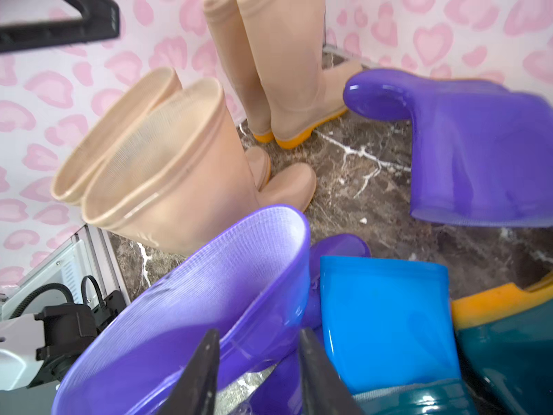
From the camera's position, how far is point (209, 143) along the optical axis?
193 mm

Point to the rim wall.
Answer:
[250,273]

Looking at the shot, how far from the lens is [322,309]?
28.3cm

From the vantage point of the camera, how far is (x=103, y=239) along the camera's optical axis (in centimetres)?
51.3

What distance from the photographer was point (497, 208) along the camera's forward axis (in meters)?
0.299

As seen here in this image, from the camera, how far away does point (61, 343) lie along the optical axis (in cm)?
26.9

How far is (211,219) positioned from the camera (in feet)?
0.758

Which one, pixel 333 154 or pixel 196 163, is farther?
pixel 333 154

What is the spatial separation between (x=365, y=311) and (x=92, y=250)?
1.897 feet

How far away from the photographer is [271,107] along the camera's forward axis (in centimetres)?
42.6

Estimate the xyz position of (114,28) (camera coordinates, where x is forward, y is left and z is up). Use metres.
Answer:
(0.110, 0.082, 0.084)

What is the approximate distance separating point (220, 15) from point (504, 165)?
1.289 ft

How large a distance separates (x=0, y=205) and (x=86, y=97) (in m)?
0.265

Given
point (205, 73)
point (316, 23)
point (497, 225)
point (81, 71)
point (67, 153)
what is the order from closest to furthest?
1. point (497, 225)
2. point (316, 23)
3. point (81, 71)
4. point (67, 153)
5. point (205, 73)

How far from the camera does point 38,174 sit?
1.392 feet

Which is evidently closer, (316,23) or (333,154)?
(316,23)

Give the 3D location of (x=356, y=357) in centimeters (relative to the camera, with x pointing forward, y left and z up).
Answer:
(26.3, -8.6, -15.3)

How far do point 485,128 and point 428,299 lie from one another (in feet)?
0.744
